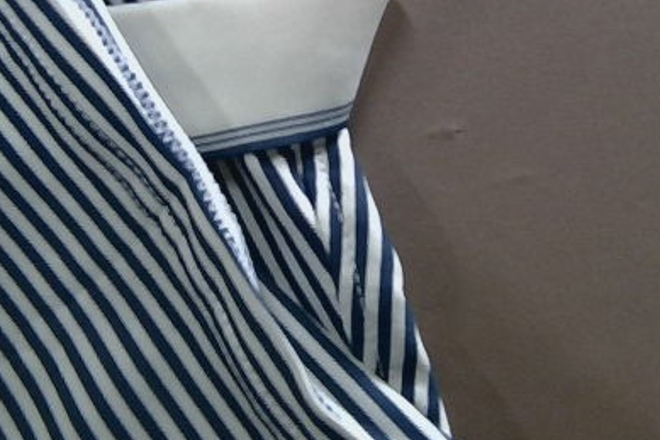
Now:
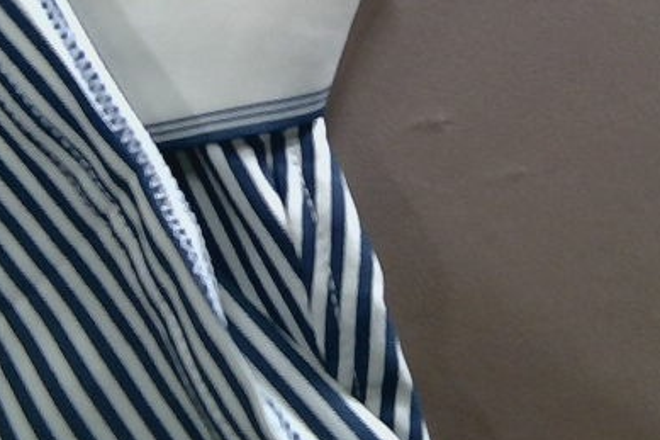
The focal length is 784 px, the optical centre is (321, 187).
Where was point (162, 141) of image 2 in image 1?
[204, 151]
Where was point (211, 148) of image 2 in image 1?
[248, 157]
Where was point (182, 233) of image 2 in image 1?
[225, 231]
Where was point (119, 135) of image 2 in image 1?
[169, 145]
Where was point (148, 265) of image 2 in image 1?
[196, 259]
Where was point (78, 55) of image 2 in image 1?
[131, 76]
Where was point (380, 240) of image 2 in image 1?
[400, 238]
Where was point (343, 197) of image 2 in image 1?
[366, 200]
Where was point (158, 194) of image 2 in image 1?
[204, 197]
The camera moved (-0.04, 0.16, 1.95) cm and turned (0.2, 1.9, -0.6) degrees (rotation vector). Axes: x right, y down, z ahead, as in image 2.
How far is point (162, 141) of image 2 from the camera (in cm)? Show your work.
In image 1: (204, 151)
Lens distortion: small
Without the rotation = (204, 151) rotated by (-0.2, -1.9, 0.6) degrees = (178, 152)
Parallax in x = 178 - 162 = 16 px
Pixels from centre = 178 - 321 = -143 px
Depth = (focal length * move right - pixels from centre * move ahead) / parallax = (784 * (-0.04) - (-143) * 1.95) / 16 = (-31.36 - (-278.85)) / 16 = 247.49 / 16 = 15.5 cm
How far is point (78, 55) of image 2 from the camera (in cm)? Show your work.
In image 1: (131, 76)
Lens distortion: small
Without the rotation = (131, 76) rotated by (-0.2, -1.9, 0.6) degrees = (105, 76)
Parallax in x = 105 - 78 = 27 px
Pixels from centre = 105 - 321 = -216 px
Depth = (focal length * move right - pixels from centre * move ahead) / parallax = (784 * (-0.04) - (-216) * 1.95) / 27 = (-31.36 - (-421.2)) / 27 = 389.84 / 27 = 14.4 cm
